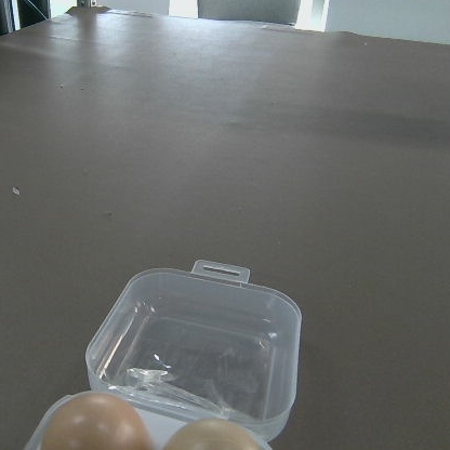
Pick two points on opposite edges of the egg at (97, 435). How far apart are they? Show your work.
Actual span ≈ 3.9 cm
Opposite edges: (43, 435), (148, 435)
Apparent span = 148 − 43 = 105 px
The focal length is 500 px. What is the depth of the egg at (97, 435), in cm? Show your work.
Depth = focal length × actual span / apparent span = 500 × 3.9 / 105 = 18.6 cm
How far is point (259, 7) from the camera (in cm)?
199.2
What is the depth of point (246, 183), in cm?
46.2
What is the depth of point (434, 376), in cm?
28.0
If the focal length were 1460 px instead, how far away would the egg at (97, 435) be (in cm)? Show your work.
Depth = focal length × actual span / apparent span = 1460 × 3.9 / 105 = 54.2 cm
